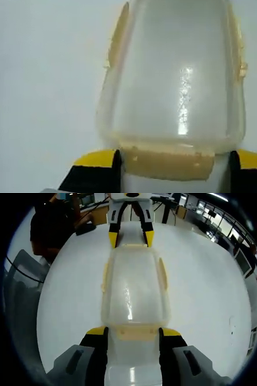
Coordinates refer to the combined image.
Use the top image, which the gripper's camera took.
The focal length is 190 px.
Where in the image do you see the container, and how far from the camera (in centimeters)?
(175, 72), 14.8 centimeters

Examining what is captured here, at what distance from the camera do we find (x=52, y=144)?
0.151m

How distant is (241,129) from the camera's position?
0.118 meters

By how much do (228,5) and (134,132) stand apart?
16.1 cm

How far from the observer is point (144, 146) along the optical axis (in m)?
0.118

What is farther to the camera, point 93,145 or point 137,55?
point 137,55

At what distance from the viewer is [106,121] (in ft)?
0.470

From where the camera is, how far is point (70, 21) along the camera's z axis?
0.202m

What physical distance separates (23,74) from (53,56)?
0.045 metres

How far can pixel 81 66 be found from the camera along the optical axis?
0.566 ft

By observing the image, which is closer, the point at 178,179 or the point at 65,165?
the point at 178,179

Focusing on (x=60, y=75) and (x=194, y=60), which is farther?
(x=60, y=75)

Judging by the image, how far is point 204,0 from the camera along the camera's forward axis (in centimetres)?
17.0

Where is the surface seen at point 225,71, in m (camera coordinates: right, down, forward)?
(0.079, -0.020, 0.136)

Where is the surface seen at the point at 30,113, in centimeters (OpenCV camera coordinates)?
(-9.9, 2.0, 16.7)

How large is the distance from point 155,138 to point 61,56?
4.94 inches

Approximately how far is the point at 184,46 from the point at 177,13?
0.042 m

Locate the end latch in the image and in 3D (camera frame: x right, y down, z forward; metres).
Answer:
(166, 161), at (0.022, 0.042, 0.113)

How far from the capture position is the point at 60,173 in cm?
14.0
